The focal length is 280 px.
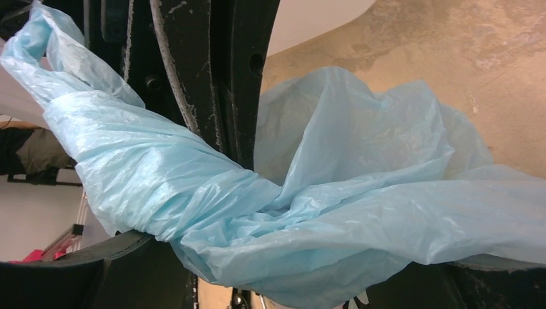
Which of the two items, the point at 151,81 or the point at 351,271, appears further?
the point at 151,81

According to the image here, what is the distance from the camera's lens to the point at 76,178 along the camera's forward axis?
7.227 feet

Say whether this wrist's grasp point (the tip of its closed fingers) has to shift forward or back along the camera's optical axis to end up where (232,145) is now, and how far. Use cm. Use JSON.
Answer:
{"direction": "back", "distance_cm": 3.9}

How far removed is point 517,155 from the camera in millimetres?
203

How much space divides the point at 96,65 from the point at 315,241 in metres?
0.103

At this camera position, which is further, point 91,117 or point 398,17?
point 398,17

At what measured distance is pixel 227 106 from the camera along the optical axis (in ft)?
0.354

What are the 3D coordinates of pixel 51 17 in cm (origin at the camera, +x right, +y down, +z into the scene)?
(-9.1, -5.7, 11.1)

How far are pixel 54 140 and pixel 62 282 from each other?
2501 mm

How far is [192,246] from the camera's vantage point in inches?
3.26

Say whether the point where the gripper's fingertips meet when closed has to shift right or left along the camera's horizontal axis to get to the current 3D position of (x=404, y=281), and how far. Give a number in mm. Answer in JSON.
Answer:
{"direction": "right", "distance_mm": 40}

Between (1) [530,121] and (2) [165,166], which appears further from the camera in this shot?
(1) [530,121]

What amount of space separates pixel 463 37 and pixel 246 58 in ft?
0.799

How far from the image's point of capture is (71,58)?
10.6 centimetres

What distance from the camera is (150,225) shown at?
8.6cm

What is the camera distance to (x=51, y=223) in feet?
7.226

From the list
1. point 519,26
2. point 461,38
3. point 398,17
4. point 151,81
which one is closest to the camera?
point 151,81

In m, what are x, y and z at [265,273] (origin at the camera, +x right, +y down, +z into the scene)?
(-0.004, 0.033, 0.081)

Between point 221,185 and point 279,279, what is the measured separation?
3.4cm

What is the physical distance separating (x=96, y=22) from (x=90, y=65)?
17mm

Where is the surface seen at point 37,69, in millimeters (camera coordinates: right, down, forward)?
(-92, -34, 106)

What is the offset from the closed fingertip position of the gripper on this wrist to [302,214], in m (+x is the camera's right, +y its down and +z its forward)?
(0.010, -0.008, -0.058)

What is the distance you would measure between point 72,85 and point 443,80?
0.278m

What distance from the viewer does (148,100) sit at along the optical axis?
0.120 m

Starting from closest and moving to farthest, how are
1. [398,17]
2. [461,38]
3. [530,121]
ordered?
[530,121] < [461,38] < [398,17]

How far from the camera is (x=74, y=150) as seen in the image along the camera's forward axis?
0.091m

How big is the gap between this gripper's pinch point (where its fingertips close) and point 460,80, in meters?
0.212
